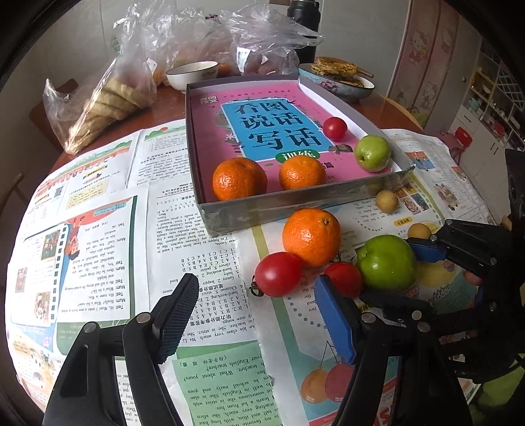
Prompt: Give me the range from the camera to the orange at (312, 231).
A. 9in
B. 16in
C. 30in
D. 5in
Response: D.

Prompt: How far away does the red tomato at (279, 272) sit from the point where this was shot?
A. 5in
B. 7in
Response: A.

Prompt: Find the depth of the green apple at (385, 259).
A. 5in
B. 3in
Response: A.

